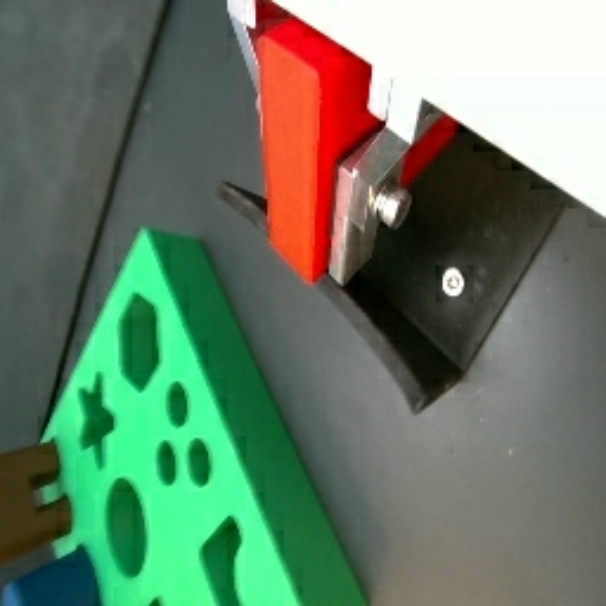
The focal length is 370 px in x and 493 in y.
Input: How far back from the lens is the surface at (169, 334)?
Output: about 0.240 m
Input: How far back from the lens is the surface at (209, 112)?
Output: about 0.295 m
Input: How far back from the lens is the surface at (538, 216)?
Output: about 0.164 m
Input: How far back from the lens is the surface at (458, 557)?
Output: about 0.187 m
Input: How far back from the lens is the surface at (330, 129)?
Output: about 0.110 m
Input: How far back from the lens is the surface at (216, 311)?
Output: about 0.263 m
